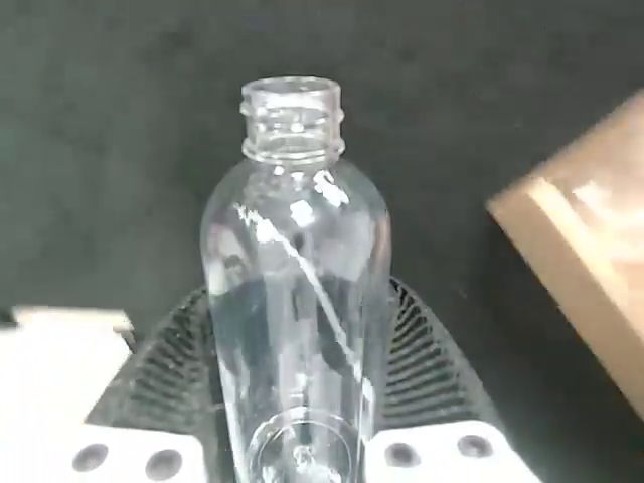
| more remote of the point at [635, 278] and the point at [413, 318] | the point at [635, 278] |
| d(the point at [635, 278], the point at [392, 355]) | 131 mm |
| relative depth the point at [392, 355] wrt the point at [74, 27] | -94 mm |
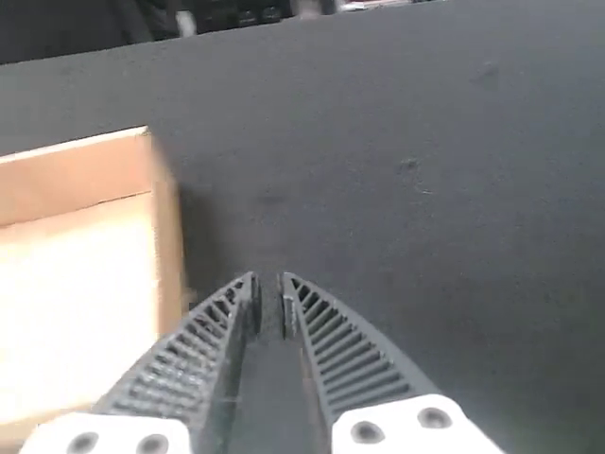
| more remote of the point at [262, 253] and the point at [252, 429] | the point at [262, 253] |
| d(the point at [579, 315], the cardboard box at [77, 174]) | 270 mm |
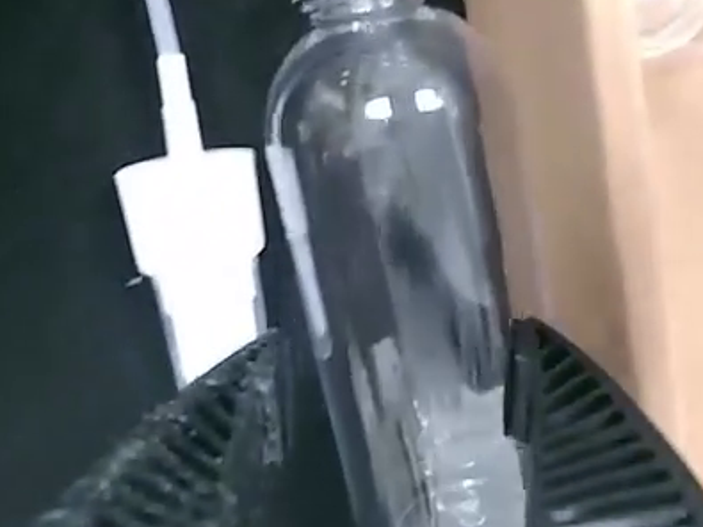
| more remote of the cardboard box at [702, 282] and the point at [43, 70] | the cardboard box at [702, 282] |
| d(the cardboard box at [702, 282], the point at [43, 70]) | 140 mm |
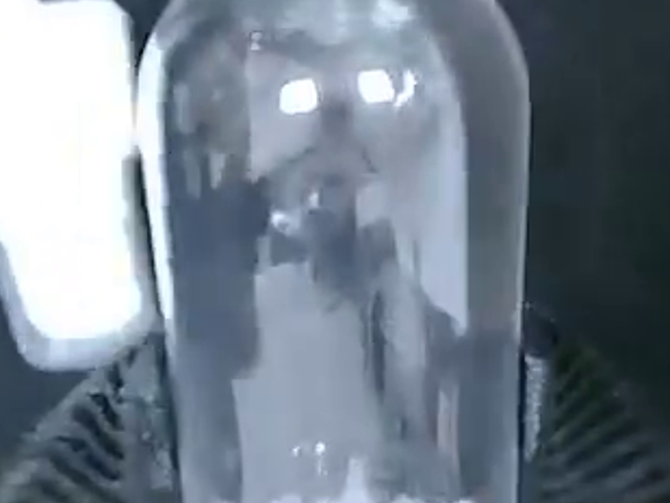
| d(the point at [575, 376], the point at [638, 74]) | 43 mm |
